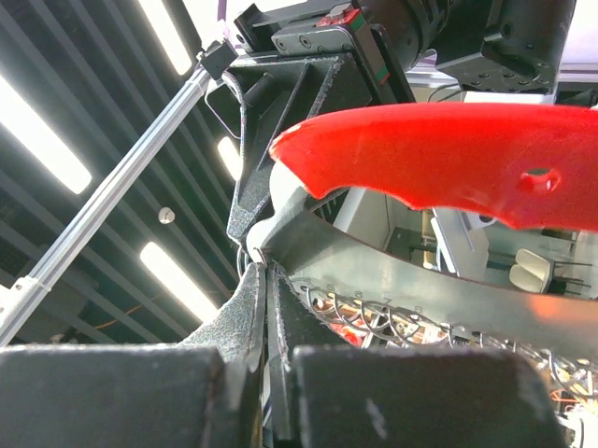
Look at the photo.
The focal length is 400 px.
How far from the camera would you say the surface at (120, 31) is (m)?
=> 1.92 meters
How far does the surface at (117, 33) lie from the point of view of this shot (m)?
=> 1.91 meters
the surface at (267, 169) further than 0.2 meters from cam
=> No
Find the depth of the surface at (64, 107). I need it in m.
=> 1.76 meters
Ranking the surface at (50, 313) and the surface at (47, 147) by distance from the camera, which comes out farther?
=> The surface at (50, 313)
